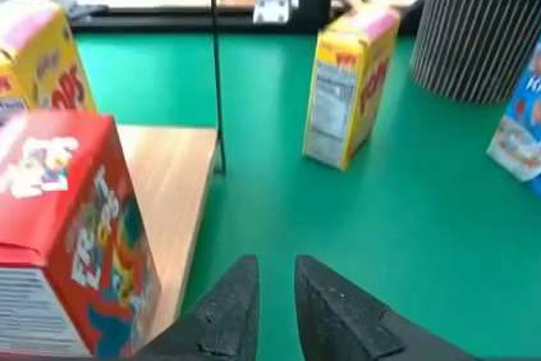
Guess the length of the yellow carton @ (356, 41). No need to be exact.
That's around 0.14 meters.

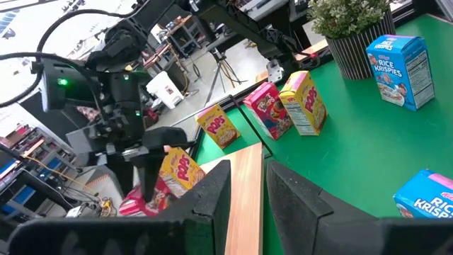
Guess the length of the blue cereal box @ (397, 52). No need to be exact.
That's around 0.13 meters.

